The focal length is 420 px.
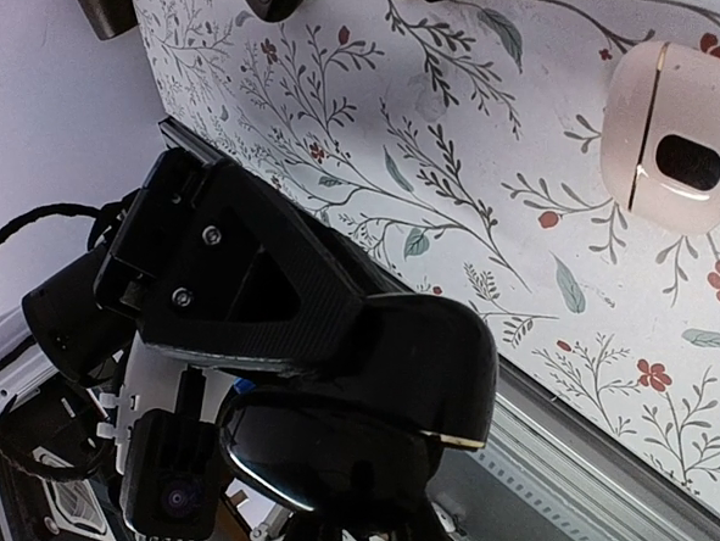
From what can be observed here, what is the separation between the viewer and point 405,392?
0.241 feet

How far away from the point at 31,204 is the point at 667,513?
2.720ft

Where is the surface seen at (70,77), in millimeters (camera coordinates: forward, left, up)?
(459, 423, 281)

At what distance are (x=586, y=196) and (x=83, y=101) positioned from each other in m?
0.655

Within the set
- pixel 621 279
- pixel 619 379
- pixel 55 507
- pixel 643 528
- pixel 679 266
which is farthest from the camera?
pixel 55 507

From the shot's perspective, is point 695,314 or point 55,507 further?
point 55,507

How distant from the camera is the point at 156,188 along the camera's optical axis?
131 mm

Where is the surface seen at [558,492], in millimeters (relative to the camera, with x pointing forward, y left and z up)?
(261, -151, -170)

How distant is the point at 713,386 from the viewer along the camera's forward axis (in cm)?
12.4

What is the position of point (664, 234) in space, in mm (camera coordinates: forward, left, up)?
(117, -106, 12)

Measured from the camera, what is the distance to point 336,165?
0.262 meters

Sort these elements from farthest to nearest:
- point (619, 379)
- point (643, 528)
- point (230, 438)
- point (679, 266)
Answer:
point (643, 528), point (619, 379), point (679, 266), point (230, 438)

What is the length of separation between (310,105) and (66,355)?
0.201 m

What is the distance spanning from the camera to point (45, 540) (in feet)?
7.359

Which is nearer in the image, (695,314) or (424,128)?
(695,314)

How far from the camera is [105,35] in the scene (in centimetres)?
43.2

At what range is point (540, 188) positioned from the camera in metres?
0.153

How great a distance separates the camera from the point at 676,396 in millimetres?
142

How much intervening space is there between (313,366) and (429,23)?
0.140 meters

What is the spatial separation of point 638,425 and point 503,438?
0.436ft

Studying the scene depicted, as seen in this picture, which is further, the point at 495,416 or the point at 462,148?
the point at 495,416

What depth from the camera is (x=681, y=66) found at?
71mm
